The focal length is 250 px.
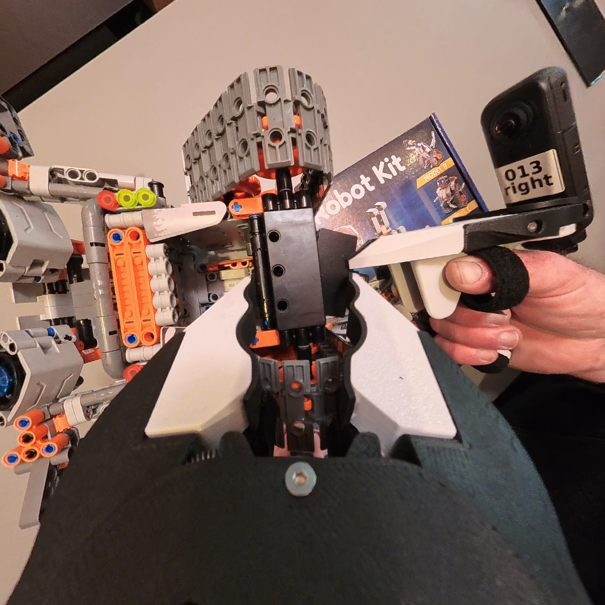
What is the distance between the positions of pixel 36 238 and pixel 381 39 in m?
0.388

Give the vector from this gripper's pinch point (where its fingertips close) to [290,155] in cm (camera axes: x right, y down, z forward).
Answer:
(-0.5, -4.6, -4.5)

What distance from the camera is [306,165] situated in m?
0.112

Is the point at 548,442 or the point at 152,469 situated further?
the point at 548,442

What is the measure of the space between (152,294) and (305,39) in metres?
0.335

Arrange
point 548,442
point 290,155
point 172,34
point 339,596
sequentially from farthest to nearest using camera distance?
1. point 172,34
2. point 548,442
3. point 290,155
4. point 339,596

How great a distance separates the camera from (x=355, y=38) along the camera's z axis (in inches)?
11.34

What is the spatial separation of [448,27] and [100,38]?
388 millimetres

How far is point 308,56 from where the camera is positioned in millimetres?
281

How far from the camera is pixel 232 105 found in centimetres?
11.1

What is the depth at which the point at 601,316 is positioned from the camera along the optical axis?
0.520ft

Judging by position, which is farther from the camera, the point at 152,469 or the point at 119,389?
the point at 119,389

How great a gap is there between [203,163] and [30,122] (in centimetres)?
26.3

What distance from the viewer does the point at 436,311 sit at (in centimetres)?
16.4

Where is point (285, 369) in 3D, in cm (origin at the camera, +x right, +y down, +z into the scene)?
(-0.8, 3.1, 11.8)

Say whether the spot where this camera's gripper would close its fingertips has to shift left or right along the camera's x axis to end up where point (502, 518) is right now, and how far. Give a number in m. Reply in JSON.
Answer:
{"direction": "right", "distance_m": 0.037}

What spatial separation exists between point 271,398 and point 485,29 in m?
0.487

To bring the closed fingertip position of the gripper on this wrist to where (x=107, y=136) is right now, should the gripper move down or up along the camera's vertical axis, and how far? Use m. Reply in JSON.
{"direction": "up", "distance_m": 0.152}

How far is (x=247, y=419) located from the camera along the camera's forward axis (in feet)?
0.240

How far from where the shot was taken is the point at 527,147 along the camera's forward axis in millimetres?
179

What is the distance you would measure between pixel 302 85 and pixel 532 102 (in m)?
0.162

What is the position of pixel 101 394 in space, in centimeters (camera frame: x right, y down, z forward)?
(-10.2, 4.7, 12.9)

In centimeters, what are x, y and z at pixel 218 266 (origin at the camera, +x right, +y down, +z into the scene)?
(-5.4, -2.3, 16.3)

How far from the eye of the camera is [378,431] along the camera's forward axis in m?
0.065

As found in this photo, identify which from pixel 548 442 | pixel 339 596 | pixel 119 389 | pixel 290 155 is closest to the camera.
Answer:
pixel 339 596

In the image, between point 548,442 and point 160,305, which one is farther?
point 548,442

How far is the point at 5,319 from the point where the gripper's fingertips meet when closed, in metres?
0.304
